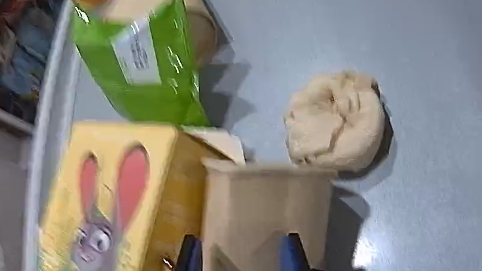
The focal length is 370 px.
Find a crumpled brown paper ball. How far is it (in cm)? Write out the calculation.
Position in the image: (336, 128)
Edge pixels: (284, 124), (387, 121)
Apparent span = √((387 − 284)² + (124 − 121)²) = 103 px
Physical span ≈ 5.1 cm
Depth = focal length × physical span / apparent span = 370 × 5.1 / 103 = 18.3 cm
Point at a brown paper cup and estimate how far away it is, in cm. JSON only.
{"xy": [261, 237], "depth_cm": 13.8}
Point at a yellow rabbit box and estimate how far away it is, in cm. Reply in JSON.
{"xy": [107, 200], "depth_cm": 15.8}
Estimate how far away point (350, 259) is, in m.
0.177
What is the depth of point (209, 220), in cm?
14.9
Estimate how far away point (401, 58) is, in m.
0.197
